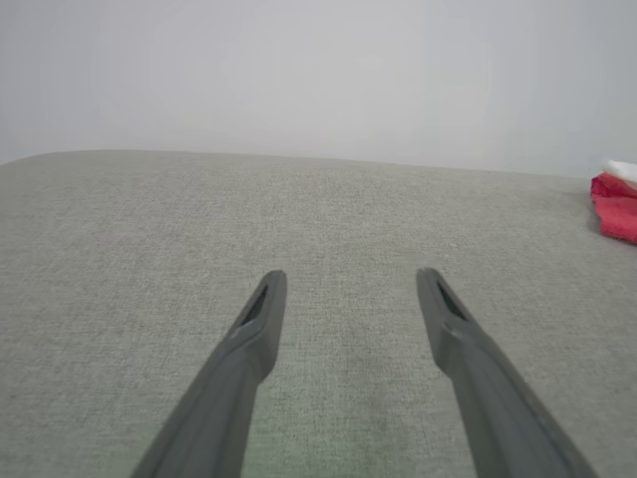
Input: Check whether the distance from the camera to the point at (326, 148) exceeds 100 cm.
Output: nope
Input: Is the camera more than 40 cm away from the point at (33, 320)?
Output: nope
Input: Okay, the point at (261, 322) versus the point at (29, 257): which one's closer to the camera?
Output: The point at (261, 322) sits closer.
